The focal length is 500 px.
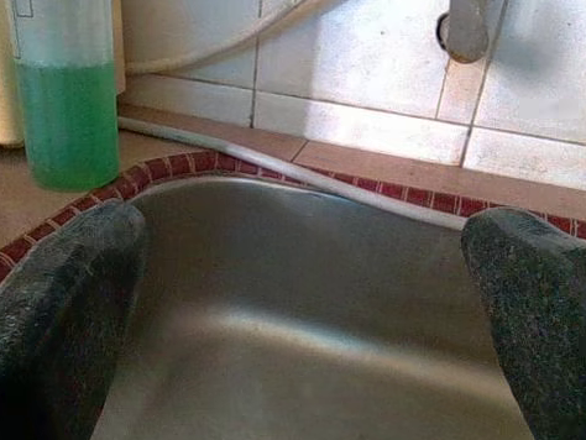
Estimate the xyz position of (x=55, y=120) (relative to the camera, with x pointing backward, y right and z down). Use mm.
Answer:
(-293, -146, -61)

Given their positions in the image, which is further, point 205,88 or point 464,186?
point 205,88

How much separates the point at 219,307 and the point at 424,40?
27.5 centimetres

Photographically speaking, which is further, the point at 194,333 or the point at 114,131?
the point at 194,333

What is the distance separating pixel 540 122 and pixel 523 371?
369 mm

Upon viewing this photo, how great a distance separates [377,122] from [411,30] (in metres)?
0.080

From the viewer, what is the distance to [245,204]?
15.42 inches

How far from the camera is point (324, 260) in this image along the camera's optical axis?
398mm

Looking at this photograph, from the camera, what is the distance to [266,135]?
1.469 feet

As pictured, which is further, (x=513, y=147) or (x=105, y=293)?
(x=513, y=147)

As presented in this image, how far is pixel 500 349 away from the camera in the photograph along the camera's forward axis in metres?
0.091

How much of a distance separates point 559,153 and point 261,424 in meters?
0.313

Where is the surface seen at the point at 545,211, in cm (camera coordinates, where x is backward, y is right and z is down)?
(-37.2, 18.3, -0.6)

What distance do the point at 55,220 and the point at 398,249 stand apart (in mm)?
238

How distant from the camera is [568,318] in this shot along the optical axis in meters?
0.072

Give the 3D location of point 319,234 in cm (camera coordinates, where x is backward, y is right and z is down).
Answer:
(-38.9, 2.0, 1.1)

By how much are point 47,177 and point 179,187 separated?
96 millimetres

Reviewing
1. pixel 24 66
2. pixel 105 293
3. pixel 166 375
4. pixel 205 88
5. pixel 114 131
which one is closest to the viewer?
pixel 105 293

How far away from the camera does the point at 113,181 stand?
0.337 m

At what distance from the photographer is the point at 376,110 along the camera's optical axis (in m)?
0.428

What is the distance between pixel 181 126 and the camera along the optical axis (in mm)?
443

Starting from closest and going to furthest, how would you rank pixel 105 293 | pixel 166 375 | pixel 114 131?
pixel 105 293, pixel 114 131, pixel 166 375

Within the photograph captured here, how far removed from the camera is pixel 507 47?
382 mm
